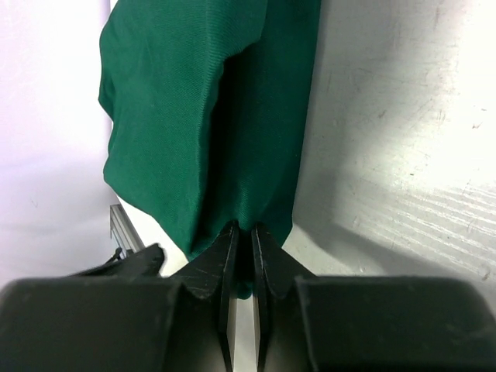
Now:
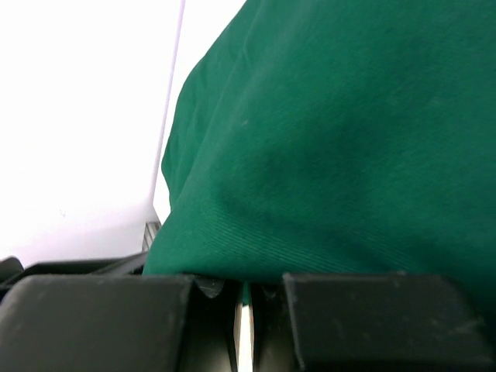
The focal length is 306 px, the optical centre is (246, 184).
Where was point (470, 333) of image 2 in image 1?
on the gripper
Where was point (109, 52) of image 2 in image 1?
[54, 63]
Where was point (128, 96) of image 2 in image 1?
[76, 98]
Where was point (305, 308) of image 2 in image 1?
on the gripper
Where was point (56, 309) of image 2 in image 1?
on the gripper
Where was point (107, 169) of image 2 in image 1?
[68, 162]
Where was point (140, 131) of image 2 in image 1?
[92, 126]
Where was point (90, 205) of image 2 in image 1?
[58, 195]
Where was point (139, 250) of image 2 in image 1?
[109, 230]
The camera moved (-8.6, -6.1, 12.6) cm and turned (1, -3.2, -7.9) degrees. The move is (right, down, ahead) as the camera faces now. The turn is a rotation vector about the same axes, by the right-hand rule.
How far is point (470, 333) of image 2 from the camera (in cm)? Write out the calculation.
Match in image 1: it moves with the camera, so can't triangulate
Estimated depth ≈ 2.9 cm
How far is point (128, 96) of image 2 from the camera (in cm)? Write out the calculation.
Match in image 1: (76, 98)
Lens distortion: small
Without the rotation = (76, 98) rotated by (-1, 3.2, 7.9) degrees = (111, 85)
Shift in x = 111 - 128 = -17 px
Pixels from centre = 111 - 246 = -135 px
Depth = (focal length × move right - pixels from centre × move ahead) / shift = (306 × (-8.6) - (-135) × 12.6) / (-17) = (-2631.6 - (-1701)) / (-17) = -930.6 / (-17) = 54.7 cm
